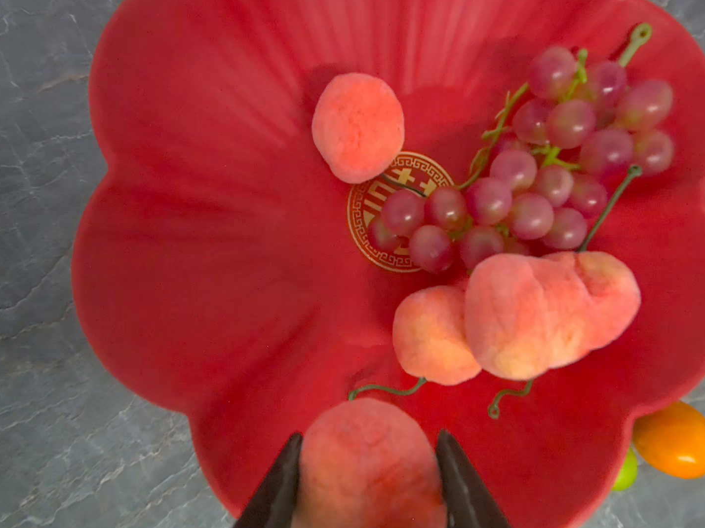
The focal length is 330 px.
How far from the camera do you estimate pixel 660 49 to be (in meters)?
0.130

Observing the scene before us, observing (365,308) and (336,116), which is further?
(365,308)

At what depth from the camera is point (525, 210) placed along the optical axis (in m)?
0.128

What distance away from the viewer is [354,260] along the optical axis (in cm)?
17.1

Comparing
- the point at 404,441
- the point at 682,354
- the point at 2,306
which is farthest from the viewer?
the point at 2,306

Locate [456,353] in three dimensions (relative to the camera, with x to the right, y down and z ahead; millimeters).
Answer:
(41, 33, 129)

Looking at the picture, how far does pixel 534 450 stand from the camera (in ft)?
0.422

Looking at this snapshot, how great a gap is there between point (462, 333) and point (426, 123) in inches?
4.22

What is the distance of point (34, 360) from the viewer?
0.564ft

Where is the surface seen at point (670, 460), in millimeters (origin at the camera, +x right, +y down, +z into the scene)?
(143, 83, 141)

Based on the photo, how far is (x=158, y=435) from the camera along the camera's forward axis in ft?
0.554

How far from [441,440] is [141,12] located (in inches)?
6.76

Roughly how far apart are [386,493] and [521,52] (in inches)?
7.26

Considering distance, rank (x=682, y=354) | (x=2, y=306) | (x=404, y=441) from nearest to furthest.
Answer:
(x=404, y=441), (x=682, y=354), (x=2, y=306)

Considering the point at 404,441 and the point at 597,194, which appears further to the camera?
the point at 597,194

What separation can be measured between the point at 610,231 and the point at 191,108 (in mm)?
194

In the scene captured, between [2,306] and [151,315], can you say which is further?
[2,306]

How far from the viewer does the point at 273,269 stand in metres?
0.168

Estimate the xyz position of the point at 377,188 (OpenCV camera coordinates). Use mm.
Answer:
(14, -37, 173)

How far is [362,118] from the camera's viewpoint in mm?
138

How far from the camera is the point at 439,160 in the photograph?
174 mm

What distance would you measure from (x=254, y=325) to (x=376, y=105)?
0.340 feet

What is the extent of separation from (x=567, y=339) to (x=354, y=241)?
0.103 m
